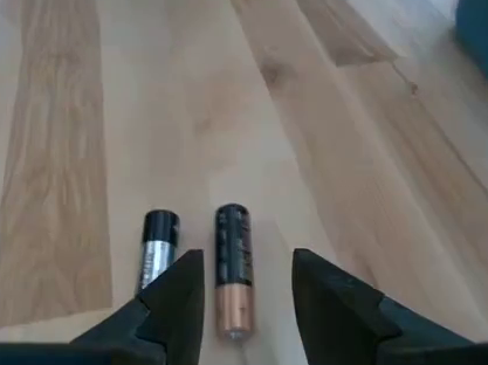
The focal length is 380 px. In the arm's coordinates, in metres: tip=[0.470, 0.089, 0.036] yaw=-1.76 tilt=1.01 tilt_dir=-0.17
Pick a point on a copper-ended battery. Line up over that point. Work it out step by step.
Copper-ended battery: pixel (232, 268)
Spot straight below the gripper: (242, 302)
Offset right in the picture ≈ -0.002 m
Offset up in the picture ≈ 0.013 m
Picture right, in the arm's axes = (cos(yaw), sin(yaw)) = (cos(-1.76), sin(-1.76)) = (-0.188, -0.982)
Picture up, in the arm's axes = (-sin(yaw), cos(yaw)) = (0.982, -0.188)
Move = offset right * picture right + offset up * picture up = -0.002 * (-0.188, -0.982) + 0.013 * (0.982, -0.188) = (0.013, 0.000) m
Target = tip + move = (0.470, 0.089) + (0.013, 0.000) = (0.483, 0.089) m
Length of the move = sqrt(0.013^2 + 0.000^2) = 0.013 m
Lined up to begin with (within 0.02 m)? 0.013 < 0.02, so yes
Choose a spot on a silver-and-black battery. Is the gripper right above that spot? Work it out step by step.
Silver-and-black battery: pixel (156, 249)
Spot straight below the gripper: (242, 302)
Offset right in the picture ≈ -0.030 m
Offset up in the picture ≈ 0.019 m
Picture right, in the arm's axes = (cos(yaw), sin(yaw)) = (cos(-1.76), sin(-1.76)) = (-0.188, -0.982)
Picture up, in the arm's axes = (-sin(yaw), cos(yaw)) = (0.982, -0.188)
Move = offset right * picture right + offset up * picture up = -0.030 * (-0.188, -0.982) + 0.019 * (0.982, -0.188) = (0.024, 0.026) m
Target = tip + move = (0.470, 0.089) + (0.024, 0.026) = (0.494, 0.115) m
Length of the move = sqrt(0.024^2 + 0.026^2) = 0.035 m
Lined up (within 0.02 m)? 0.035 >= 0.02, so no
